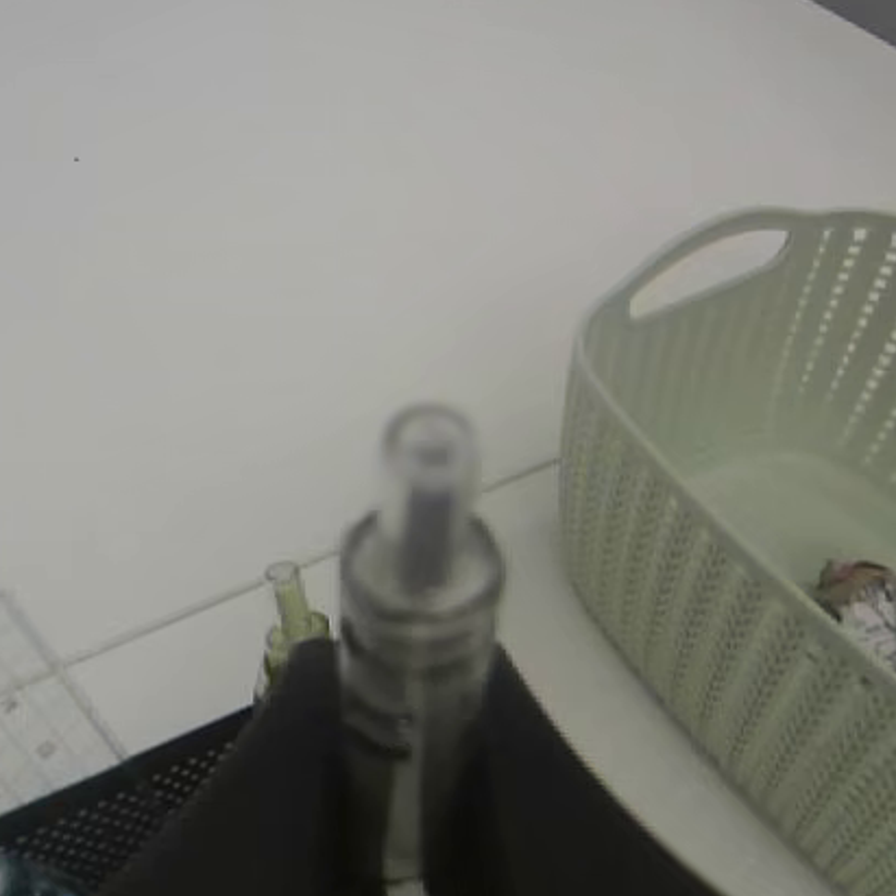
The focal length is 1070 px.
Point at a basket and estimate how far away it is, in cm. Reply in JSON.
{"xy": [727, 585], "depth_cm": 24.8}
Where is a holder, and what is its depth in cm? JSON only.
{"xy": [116, 814], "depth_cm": 17.5}
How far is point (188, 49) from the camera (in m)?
0.583
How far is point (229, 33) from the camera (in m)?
0.599
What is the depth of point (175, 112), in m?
0.534
